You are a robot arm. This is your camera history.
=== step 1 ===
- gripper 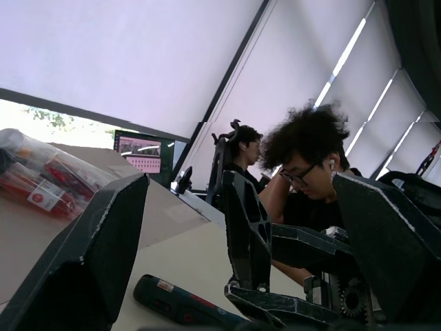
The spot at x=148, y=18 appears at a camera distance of 93.6 centimetres.
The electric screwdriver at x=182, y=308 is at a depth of 32.8 centimetres.
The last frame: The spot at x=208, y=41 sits 123.5 centimetres from the camera.
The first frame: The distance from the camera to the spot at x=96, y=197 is 7.5 centimetres.
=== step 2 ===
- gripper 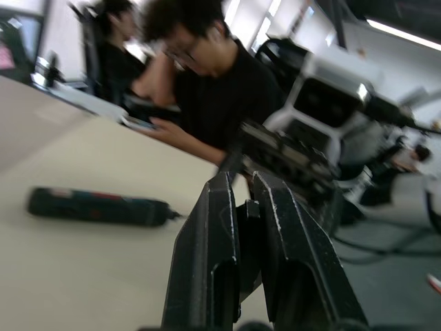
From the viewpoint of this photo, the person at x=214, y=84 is 90.8 centimetres away.
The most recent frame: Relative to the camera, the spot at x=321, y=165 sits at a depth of 17.2 centimetres.
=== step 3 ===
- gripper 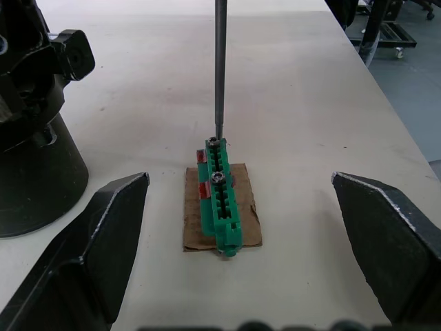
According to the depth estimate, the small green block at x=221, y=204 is 9.5 centimetres from the camera.
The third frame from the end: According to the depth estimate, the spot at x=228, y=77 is 143.9 centimetres from the camera.
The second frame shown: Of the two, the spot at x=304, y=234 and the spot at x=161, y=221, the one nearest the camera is the spot at x=304, y=234.
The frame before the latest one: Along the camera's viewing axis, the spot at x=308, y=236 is 6.3 centimetres out.
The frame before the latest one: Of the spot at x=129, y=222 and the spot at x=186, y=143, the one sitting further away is the spot at x=186, y=143.
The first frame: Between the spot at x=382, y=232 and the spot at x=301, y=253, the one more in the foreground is the spot at x=382, y=232.
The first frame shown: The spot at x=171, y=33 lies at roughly 104.6 centimetres from the camera.
